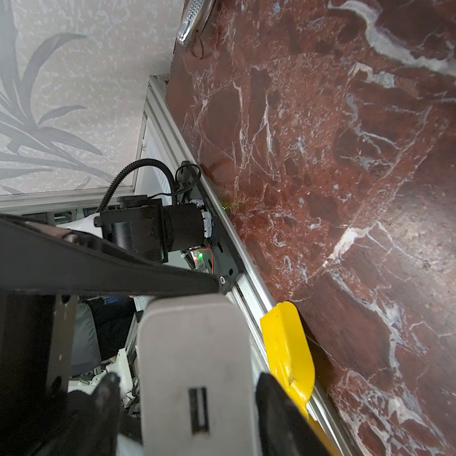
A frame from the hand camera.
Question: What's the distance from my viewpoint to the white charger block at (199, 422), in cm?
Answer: 7.7

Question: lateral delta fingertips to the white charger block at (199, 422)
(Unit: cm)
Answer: right by 0.3

